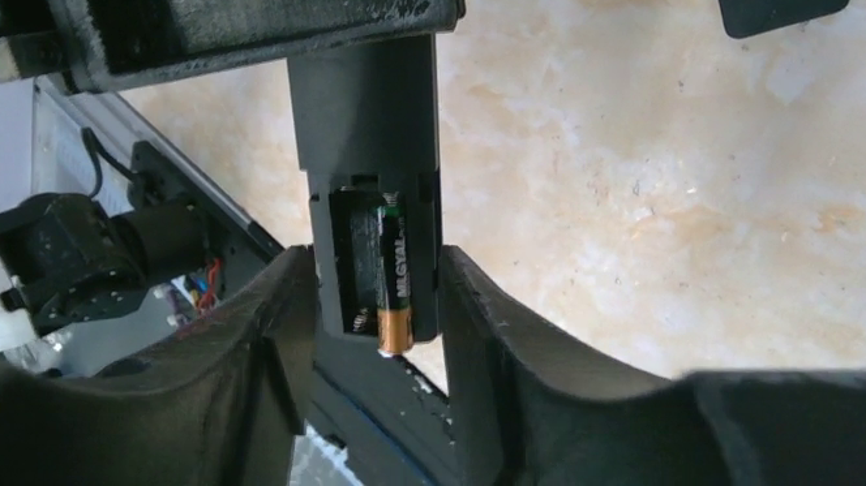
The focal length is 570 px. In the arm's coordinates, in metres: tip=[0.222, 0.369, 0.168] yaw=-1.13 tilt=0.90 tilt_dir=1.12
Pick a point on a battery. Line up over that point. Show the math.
Battery: at (395, 313)
Where the gripper would land: (393, 246)
Error right in the picture ≈ 0.001 m
Error up in the picture ≈ -0.019 m
Picture right, in the arm's axes = (cos(yaw), sin(yaw)) = (cos(-1.13), sin(-1.13)) = (0.427, -0.904)
Picture up, in the arm's axes = (-sin(yaw), cos(yaw)) = (0.904, 0.427)
Move = error right × picture right + error up × picture up = 0.001 × (0.427, -0.904) + (-0.019) × (0.904, 0.427) = (-0.017, -0.009) m
New position = tip + move = (0.222, 0.369) + (-0.017, -0.009) = (0.205, 0.360) m
Distance to move = √((-0.017)² + (-0.009)²) = 0.019 m
Lined up to begin with (within 0.02 m)? 0.019 < 0.02, so yes
